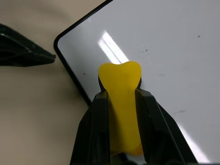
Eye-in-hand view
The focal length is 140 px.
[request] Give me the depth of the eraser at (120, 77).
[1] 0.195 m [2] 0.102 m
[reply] [2] 0.102 m
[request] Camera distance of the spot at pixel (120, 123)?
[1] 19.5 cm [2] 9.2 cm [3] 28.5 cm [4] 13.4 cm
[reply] [2] 9.2 cm
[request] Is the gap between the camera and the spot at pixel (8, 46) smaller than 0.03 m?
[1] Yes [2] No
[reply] [2] No
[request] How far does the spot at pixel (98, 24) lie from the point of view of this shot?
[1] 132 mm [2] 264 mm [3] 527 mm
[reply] [1] 132 mm
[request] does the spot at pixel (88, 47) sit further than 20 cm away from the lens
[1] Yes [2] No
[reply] [2] No
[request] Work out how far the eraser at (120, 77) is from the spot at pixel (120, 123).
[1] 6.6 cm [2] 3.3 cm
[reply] [2] 3.3 cm
